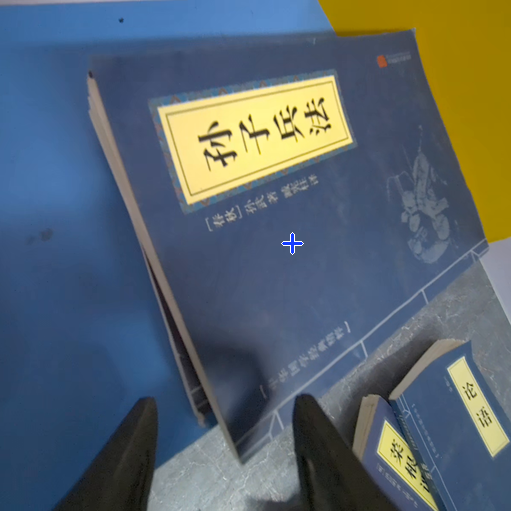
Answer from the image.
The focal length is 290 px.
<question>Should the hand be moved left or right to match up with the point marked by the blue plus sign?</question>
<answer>The answer is right.</answer>
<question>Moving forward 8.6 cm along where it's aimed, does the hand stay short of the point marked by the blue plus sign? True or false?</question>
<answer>false</answer>
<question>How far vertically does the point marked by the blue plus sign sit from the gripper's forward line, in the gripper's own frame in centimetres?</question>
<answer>3.6 cm up in the wrist view.</answer>
